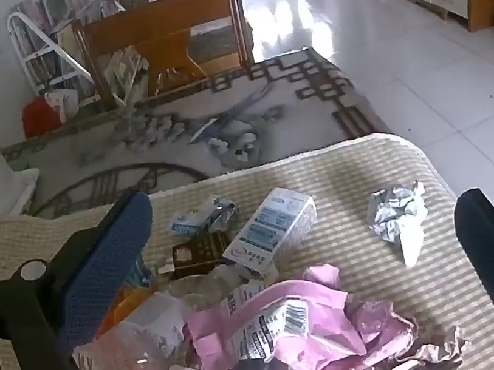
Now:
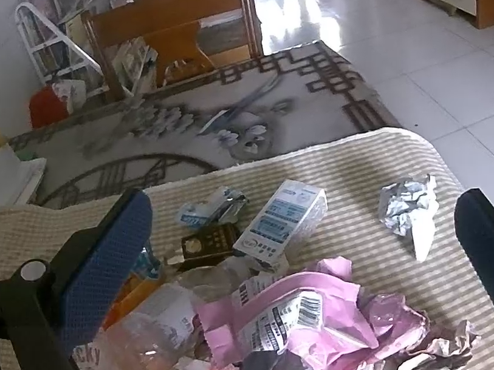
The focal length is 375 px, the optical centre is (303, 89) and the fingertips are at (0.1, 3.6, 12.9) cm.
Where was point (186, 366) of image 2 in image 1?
out of view
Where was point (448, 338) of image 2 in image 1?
[438, 344]
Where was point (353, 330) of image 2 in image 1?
[340, 337]
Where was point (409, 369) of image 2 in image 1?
out of view
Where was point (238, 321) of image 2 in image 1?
[227, 330]
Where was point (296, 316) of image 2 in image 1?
[282, 324]
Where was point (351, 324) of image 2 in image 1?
[339, 332]
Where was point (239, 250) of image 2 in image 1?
[229, 259]
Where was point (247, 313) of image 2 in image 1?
[235, 321]
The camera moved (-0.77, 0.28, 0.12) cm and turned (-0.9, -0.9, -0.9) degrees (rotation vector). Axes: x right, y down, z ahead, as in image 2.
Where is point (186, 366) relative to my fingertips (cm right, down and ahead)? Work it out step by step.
Same point in image 1: out of view, so can't triangulate
Depth: about 21.4 cm
Right of the camera: about -8.8 cm
Down from the camera: about 20.9 cm
From the fingertips = (right, down, depth) - fingertips = (-8.8, 20.9, 21.4) - (0.1, 3.6, 12.9) = (-8.9, 17.3, 8.5) cm
Would the fingertips close on that exact spot? no
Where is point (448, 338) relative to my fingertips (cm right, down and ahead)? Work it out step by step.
Same point in image 1: (438, 344)
Lens distortion: too large to triangulate
Depth: about 22.7 cm
Right of the camera: about 11.3 cm
Down from the camera: about 19.4 cm
From the fingertips = (right, down, depth) - fingertips = (11.3, 19.4, 22.7) - (0.1, 3.6, 12.9) = (11.2, 15.8, 9.8) cm
Would the fingertips close on that exact spot? no
